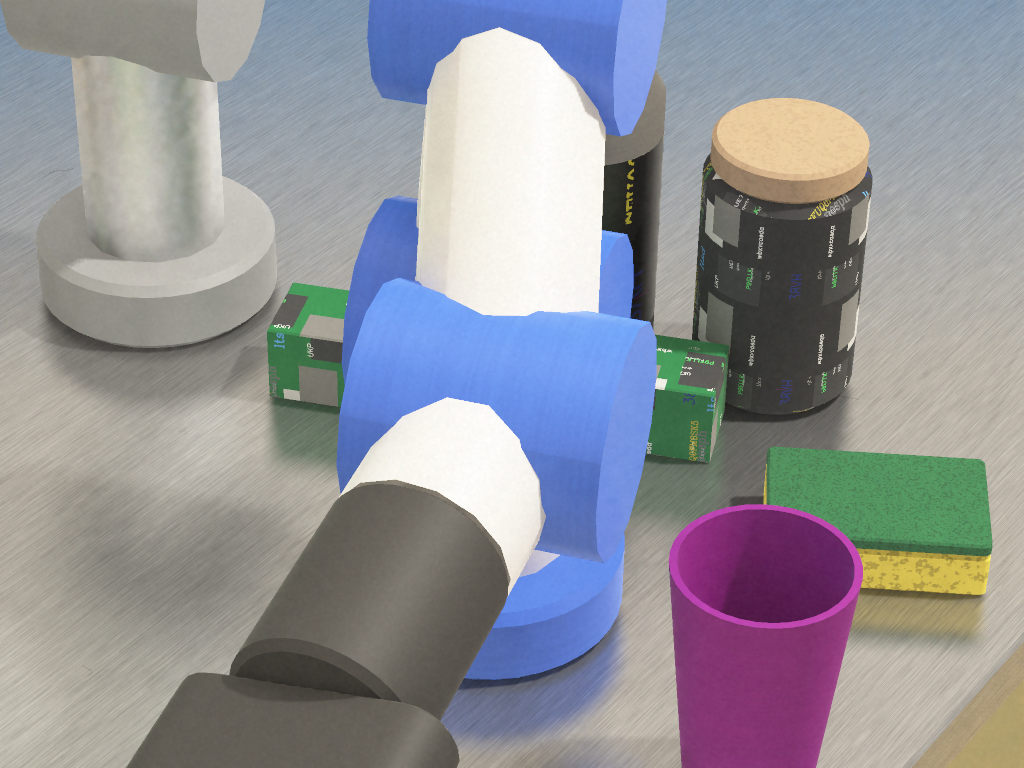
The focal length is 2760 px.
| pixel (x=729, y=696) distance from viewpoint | 100.0 centimeters |
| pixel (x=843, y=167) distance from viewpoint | 118.7 centimeters |
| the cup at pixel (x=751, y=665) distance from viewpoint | 98.5 centimeters |
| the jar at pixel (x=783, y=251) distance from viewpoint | 119.8 centimeters |
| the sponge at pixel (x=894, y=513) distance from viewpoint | 115.6 centimeters |
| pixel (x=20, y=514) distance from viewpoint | 119.1 centimeters |
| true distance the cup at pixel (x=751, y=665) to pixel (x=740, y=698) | 1.9 centimeters |
